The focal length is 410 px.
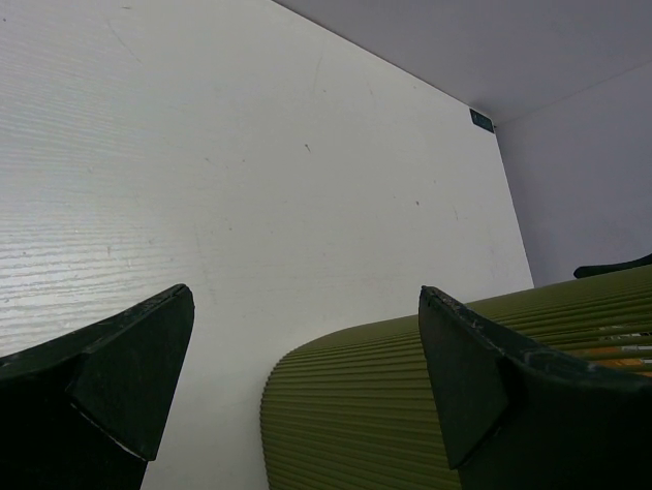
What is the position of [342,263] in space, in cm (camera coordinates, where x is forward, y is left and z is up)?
(42.5, -1.7, -1.9)

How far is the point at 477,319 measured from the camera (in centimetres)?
10.7

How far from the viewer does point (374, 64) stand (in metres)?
0.567

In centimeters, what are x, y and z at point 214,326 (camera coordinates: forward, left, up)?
(30.4, 8.4, -6.1)

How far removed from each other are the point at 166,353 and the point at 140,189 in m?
0.198

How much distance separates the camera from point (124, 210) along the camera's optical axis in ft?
0.906

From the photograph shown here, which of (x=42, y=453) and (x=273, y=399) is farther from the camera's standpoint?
(x=273, y=399)

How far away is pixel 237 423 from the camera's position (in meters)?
0.298

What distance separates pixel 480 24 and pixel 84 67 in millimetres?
501

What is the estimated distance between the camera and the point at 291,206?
0.392 meters

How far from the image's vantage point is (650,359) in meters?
0.151

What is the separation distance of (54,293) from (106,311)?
0.104ft

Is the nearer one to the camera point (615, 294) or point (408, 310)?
point (615, 294)

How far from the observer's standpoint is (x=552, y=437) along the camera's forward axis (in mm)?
63

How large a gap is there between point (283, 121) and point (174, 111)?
0.120 meters

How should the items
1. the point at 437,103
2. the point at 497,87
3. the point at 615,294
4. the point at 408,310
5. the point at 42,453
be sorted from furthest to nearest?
1. the point at 497,87
2. the point at 437,103
3. the point at 408,310
4. the point at 615,294
5. the point at 42,453

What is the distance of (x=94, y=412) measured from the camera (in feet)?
0.276
